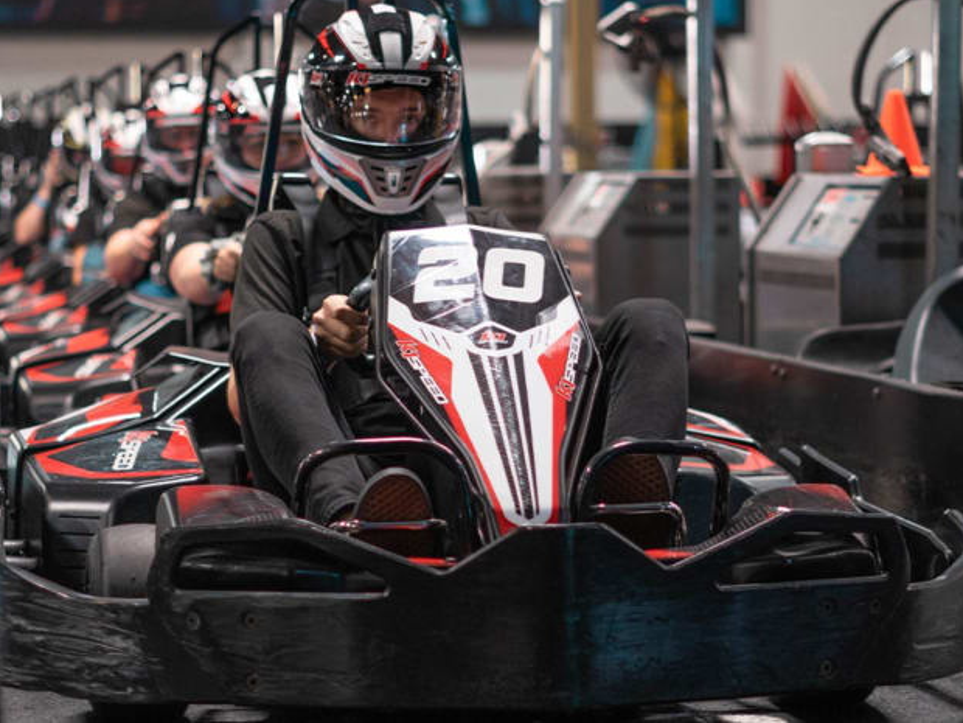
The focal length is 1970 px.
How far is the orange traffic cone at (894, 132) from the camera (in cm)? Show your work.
Edge pixels: (893, 88), (893, 173)
Real size ≈ 28.3 cm
Size in the image = 173 - 88 = 85 px
Distance = focal length * real size / size in the image = 1970 * 28.3 / 85 = 655.9 cm
